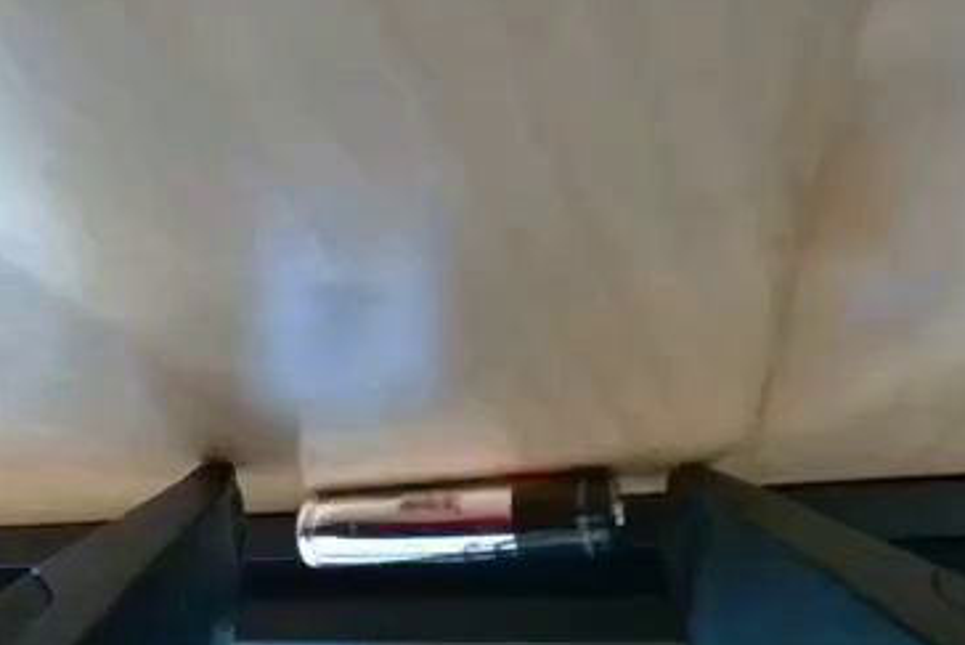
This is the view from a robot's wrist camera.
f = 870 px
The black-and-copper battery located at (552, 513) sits 12 millimetres from the gripper's fingertips.
